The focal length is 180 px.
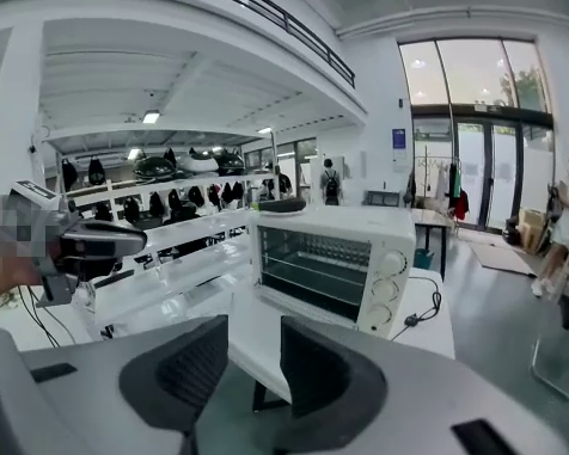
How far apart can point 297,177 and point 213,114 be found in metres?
2.81

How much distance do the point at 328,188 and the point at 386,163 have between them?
1462 millimetres

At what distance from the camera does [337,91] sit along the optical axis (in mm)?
2563

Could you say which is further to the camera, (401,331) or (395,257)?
(401,331)

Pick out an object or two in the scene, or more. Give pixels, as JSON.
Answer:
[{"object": "wire racks", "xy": [323, 266]}]

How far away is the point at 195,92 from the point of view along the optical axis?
2042 mm

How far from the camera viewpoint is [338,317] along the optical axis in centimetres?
43.5

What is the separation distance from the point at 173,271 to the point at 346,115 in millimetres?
3935

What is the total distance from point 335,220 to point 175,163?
5.635 ft

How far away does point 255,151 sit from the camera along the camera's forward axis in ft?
16.43

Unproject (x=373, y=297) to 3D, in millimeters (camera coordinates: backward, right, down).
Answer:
(-351, 188, 145)

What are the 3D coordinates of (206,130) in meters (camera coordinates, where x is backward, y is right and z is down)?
(-1.218, -0.591, -0.761)

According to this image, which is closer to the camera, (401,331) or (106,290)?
(401,331)

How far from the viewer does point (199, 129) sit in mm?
1171

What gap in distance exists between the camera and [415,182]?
11.479ft

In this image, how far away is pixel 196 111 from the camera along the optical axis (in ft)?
8.66

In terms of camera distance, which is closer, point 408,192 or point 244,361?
point 244,361

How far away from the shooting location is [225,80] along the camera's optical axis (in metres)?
1.97
